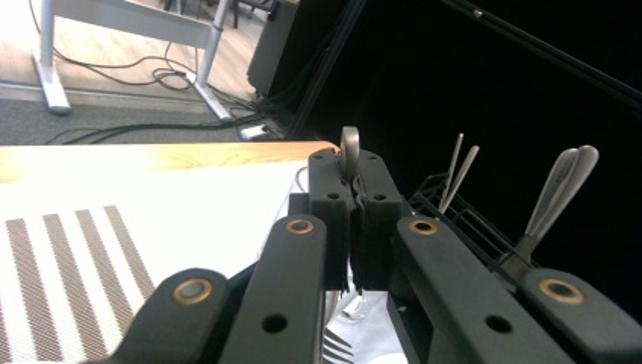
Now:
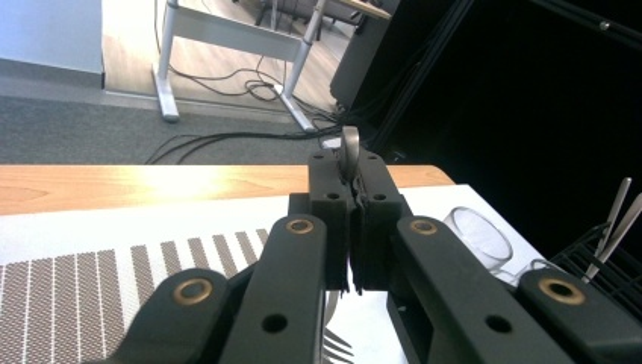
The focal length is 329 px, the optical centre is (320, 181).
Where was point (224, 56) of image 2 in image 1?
[127, 43]
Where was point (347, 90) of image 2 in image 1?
[263, 77]
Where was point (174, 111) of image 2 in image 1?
[64, 102]
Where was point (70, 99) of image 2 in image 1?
out of view
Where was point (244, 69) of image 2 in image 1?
[151, 56]
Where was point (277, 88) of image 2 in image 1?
[190, 77]
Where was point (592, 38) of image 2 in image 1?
[471, 24]
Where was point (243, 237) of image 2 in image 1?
[84, 214]
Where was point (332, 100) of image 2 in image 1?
[250, 89]
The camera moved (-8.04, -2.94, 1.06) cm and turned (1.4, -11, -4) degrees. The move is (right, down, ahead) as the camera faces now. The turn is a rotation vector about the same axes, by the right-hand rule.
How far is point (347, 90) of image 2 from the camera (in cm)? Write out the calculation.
Match in image 1: (263, 77)
Lens distortion: small
With the camera's turn undone = (263, 77) rotated by (-1.4, 11, 4) degrees = (334, 86)
Disparity in x = 334 - 347 = -13 px
Pixels from centre = 334 - 320 = 14 px
Depth = (focal length * move right - pixels from centre * move ahead) / disparity = (329 * (-8.04) - 14 * 1.06) / (-13) = (-2645.16 - 14.84) / (-13) = -2660 / (-13) = 204.6 cm
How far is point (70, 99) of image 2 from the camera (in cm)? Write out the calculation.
Match in image 1: out of view, so can't triangulate
Depth: about 135.0 cm
